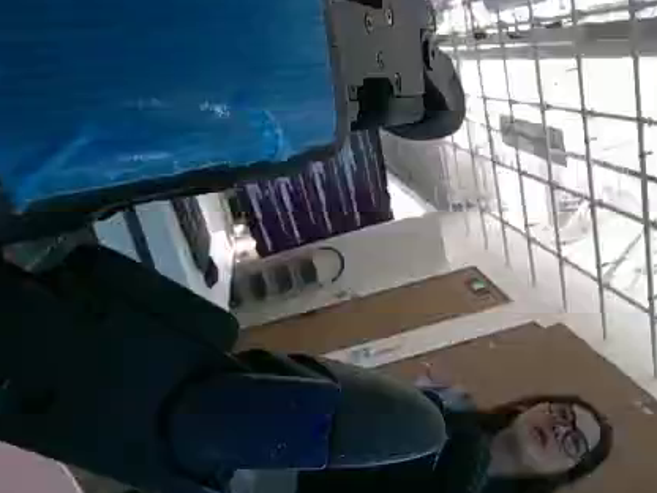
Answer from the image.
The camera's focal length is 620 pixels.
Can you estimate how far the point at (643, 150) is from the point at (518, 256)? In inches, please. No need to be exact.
61 in
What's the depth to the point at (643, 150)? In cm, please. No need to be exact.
338 cm
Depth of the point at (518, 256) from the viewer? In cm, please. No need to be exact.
478 cm
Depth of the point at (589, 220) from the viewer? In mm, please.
3992 mm
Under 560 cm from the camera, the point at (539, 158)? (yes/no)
Yes
